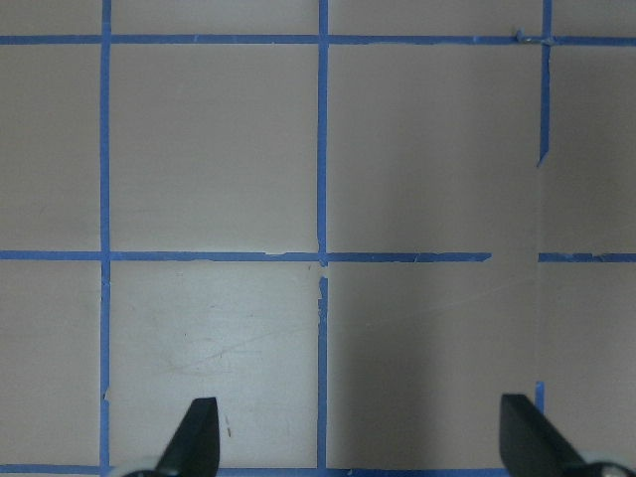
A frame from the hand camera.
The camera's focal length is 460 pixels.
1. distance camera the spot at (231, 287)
50.9 centimeters.
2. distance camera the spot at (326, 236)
50.8 centimeters.
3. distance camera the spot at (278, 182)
50.8 centimeters.
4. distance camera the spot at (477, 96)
50.6 centimeters.
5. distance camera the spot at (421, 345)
50.8 centimeters.
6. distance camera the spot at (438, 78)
50.6 centimeters.
